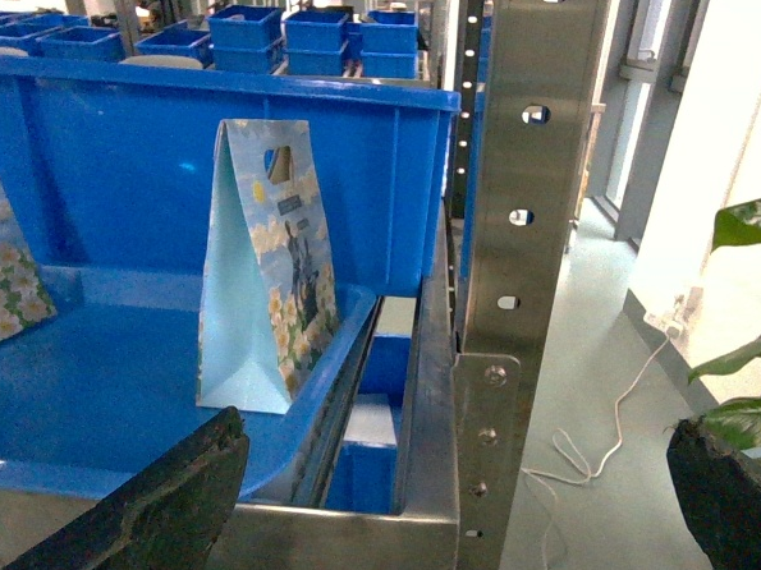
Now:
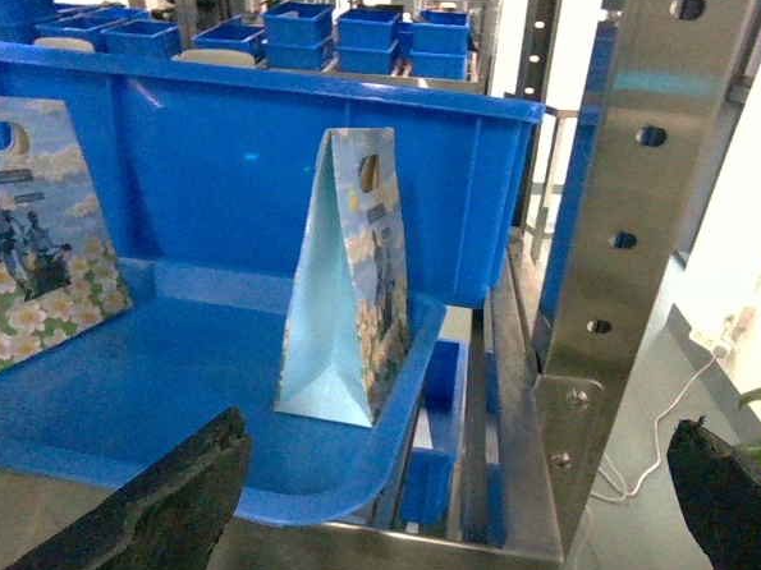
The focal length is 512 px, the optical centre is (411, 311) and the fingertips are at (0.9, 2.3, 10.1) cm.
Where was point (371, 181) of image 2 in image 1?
[288, 175]
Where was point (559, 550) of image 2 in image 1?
[457, 512]
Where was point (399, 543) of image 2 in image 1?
[302, 518]
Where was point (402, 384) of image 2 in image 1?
[320, 370]
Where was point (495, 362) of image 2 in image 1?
[418, 345]
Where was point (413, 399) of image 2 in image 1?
[330, 384]
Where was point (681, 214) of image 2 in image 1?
[572, 189]
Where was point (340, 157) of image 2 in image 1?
[240, 148]
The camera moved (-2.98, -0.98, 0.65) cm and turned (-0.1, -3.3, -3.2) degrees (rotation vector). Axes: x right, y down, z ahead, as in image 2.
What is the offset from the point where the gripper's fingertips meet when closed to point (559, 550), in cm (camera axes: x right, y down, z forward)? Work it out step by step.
Match in image 1: (457, 512)
Lens distortion: small
With the camera's turn undone = (457, 512) rotated by (0.1, 3.3, 3.2) degrees = (475, 515)
Parallax in x = 475 − 559 = -84 px
Pixels from centre = 475 − 411 = 64 px
Depth = (focal length × move right − pixels from centre × move ahead) / parallax = (512 × (-2.98) − 64 × 0.65) / (-84) = (-1525.76 − 41.6) / (-84) = -1567.36 / (-84) = 18.7 cm
Right of the camera = (x − centre x) × depth / focal length = (559 − 411) × 18.7 / 512 = 5.4 cm
Down from the camera = (y − centre y) × depth / focal length = (550 − 311) × 18.7 / 512 = 8.7 cm
Offset = (right, down, depth) − fingertips = (5.4, 8.7, 18.7) − (0.9, 2.3, 10.1) = (4.5, 6.4, 8.6) cm
If I closed now, would that point be between the fingertips? no
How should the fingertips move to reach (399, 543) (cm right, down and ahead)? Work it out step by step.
Match in image 1: (302, 518)
Lens distortion: small
With the camera's turn undone = (302, 518) rotated by (0.1, 3.3, 3.2) degrees = (321, 509)
Parallax in x = 321 − 399 = -78 px
Pixels from centre = 321 − 411 = -90 px
Depth = (focal length × move right − pixels from centre × move ahead) / parallax = (512 × (-2.98) − (-90) × 0.65) / (-78) = (-1525.76 − (-58.5)) / (-78) = -1467.26 / (-78) = 18.8 cm
Right of the camera = (x − centre x) × depth / focal length = (399 − 411) × 18.8 / 512 = -0.4 cm
Down from the camera = (y − centre y) × depth / focal length = (543 − 311) × 18.8 / 512 = 8.5 cm
Offset = (right, down, depth) − fingertips = (-0.4, 8.5, 18.8) − (0.9, 2.3, 10.1) = (-1.3, 6.2, 8.7) cm
If I closed now, would that point be between the fingertips? no
